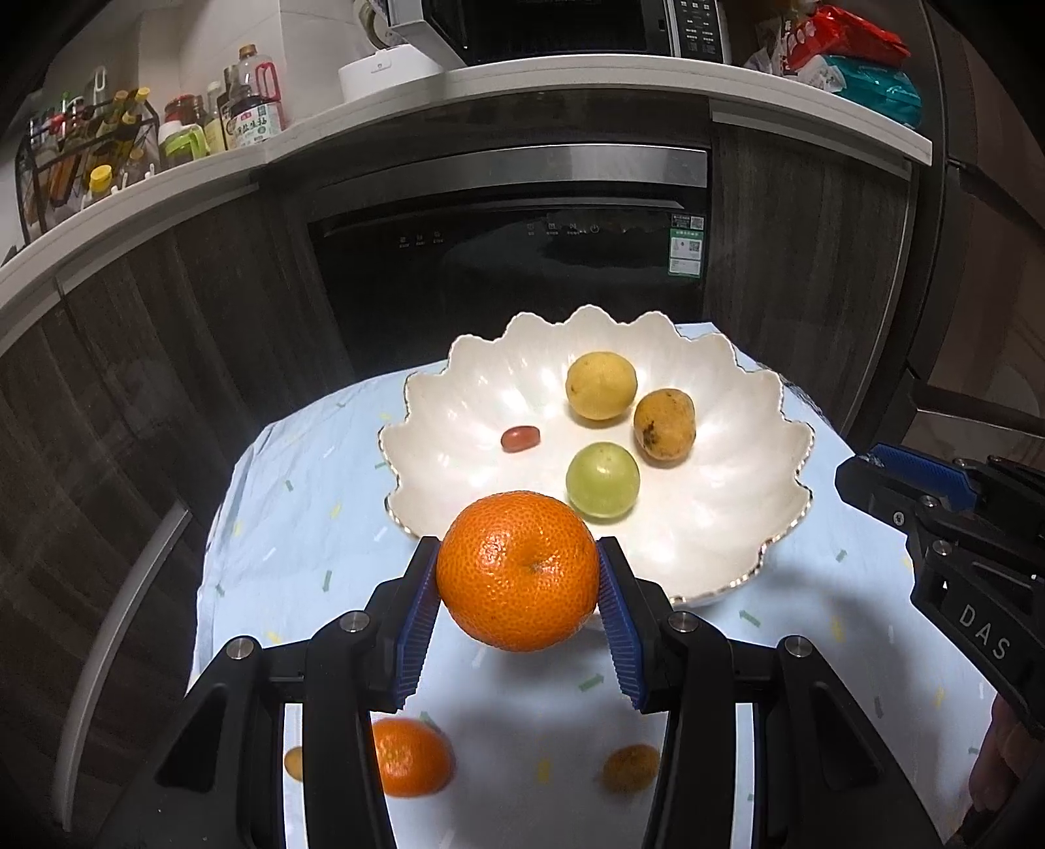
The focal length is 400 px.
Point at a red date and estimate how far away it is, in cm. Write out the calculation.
Location: (520, 437)
Edges: (501, 443), (540, 433)
Size in the image = √((540 - 501)² + (443 - 433)²) = 40 px
True size ≈ 3.0 cm
Depth = focal length × true size / size in the image = 400 × 3.0 / 40 = 30.0 cm
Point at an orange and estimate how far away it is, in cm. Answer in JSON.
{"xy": [516, 567], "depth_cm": 9.6}
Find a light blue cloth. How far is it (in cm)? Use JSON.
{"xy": [302, 541], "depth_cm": 26.8}
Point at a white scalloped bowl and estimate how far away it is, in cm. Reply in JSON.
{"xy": [702, 523], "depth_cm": 24.1}
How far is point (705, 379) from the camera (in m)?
0.306
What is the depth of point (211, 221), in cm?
36.3
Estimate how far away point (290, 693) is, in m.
0.063
